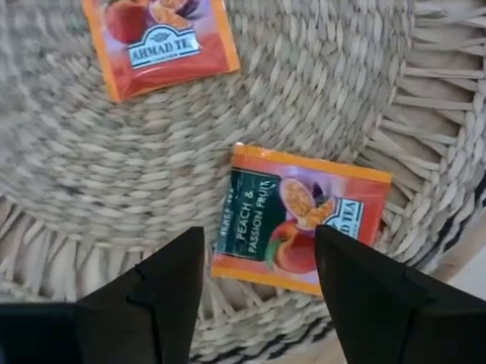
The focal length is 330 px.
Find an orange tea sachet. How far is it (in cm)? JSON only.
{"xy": [294, 192], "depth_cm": 15.8}
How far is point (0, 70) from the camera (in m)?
0.17
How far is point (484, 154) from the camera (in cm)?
15.6
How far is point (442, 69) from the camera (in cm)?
15.7
